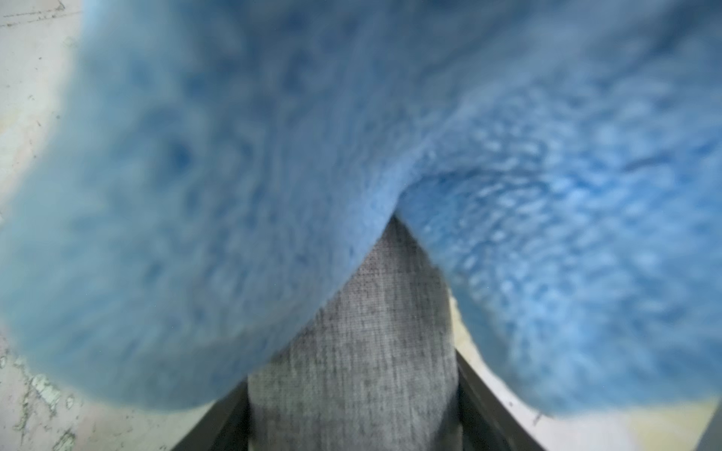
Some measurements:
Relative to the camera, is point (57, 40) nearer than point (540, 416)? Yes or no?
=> No.
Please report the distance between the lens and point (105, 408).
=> 109 mm.
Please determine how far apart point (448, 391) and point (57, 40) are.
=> 260 mm.
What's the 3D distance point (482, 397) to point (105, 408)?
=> 153 mm.
